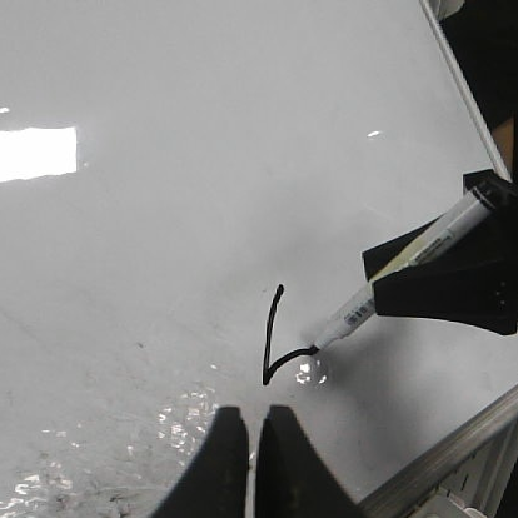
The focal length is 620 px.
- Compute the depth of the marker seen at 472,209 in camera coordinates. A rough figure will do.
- around 0.30 m
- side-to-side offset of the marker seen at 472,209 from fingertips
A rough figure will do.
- right: 0.11 m
